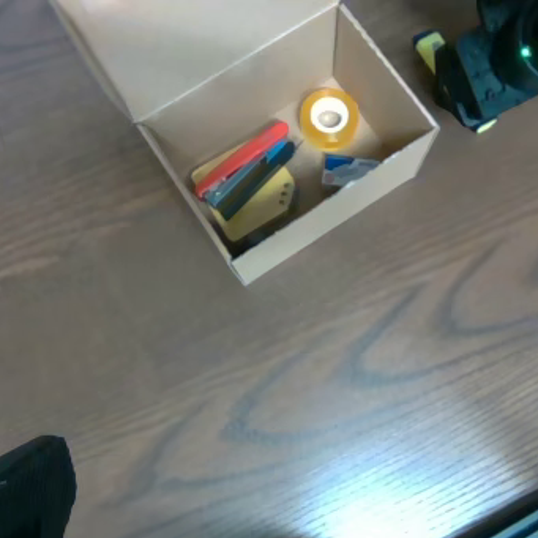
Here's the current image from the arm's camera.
Q: Along the image's horizontal axis, which side of the lid do the jaws fall on? Answer in JSON.
A: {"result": "right"}
Q: The lid: which way does the yellow tape roll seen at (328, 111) have to move to get there, right or left? Answer in JSON.
A: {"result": "left"}
